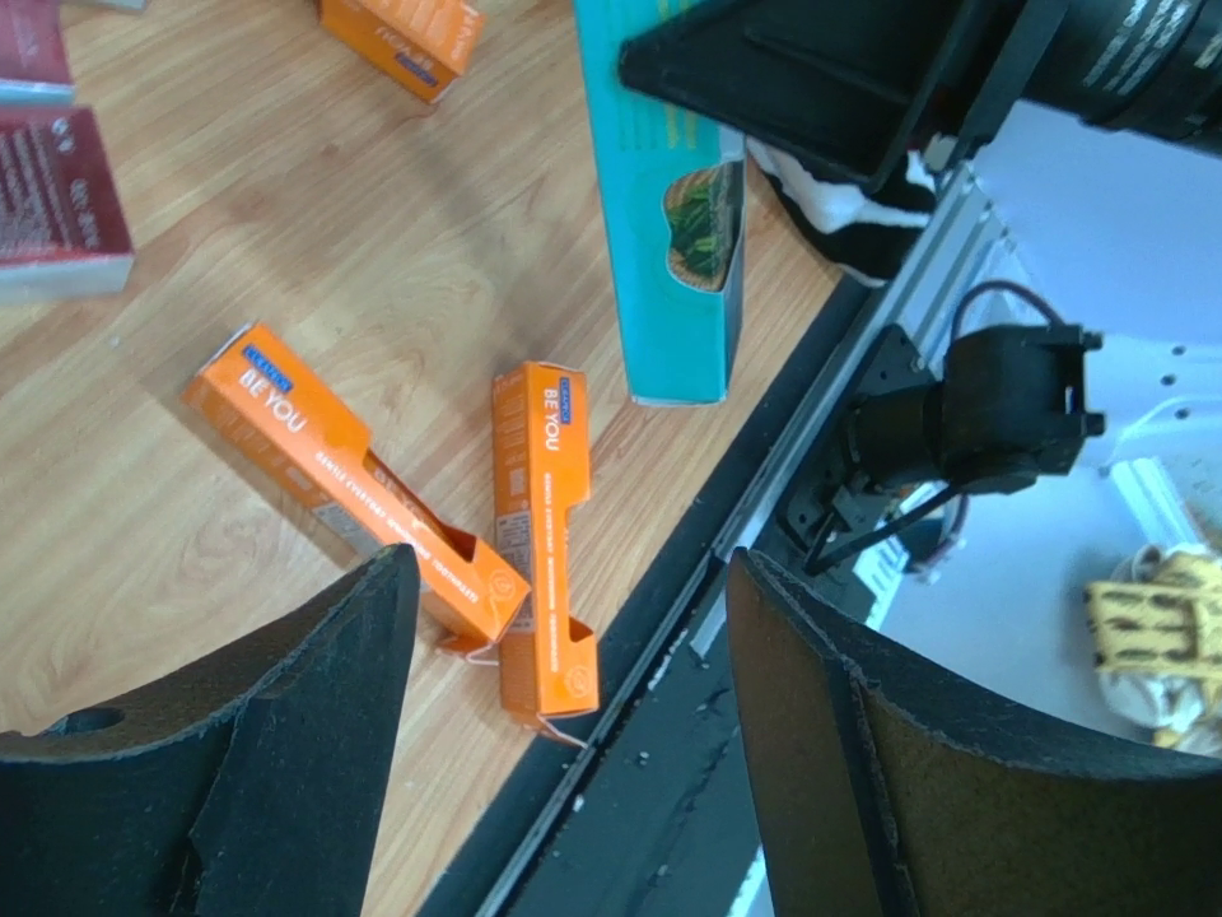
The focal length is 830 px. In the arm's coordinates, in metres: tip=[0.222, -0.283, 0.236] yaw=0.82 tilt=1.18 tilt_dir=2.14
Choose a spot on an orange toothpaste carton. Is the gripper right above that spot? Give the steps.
Orange toothpaste carton: pixel (544, 437)
Going straight down, the gripper lands at: (283, 618)
Gap right in the image ≈ 0.101 m
Gap up in the image ≈ 0.084 m
Image right, in the arm's axes = (cos(yaw), sin(yaw)) = (cos(0.82), sin(0.82)) = (0.682, 0.731)
Image up, in the arm's axes = (-sin(yaw), cos(yaw)) = (-0.731, 0.682)
Move = gap right * image right + gap up * image up = 0.101 * (0.682, 0.731) + 0.084 * (-0.731, 0.682) = (0.007, 0.131) m
Target = tip + move = (0.222, -0.283) + (0.007, 0.131) = (0.229, -0.152) m
Length of the move = sqrt(0.007^2 + 0.131^2) = 0.131 m
Lined up (within 0.02 m)? 0.131 >= 0.02, so no
